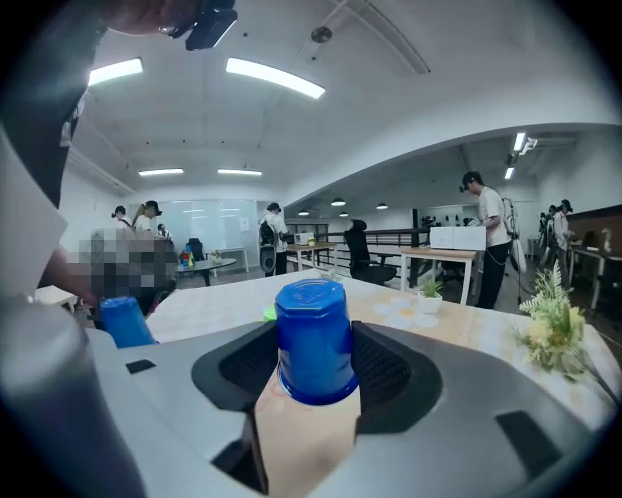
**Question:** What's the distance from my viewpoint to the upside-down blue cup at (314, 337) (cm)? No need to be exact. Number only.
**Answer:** 8

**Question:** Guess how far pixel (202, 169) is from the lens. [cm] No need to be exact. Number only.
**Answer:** 391

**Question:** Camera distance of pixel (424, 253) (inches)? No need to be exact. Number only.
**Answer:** 54

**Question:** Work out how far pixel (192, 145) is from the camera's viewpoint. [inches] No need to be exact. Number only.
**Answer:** 123

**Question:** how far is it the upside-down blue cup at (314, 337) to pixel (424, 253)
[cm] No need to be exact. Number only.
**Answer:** 177

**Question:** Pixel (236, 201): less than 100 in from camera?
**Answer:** No

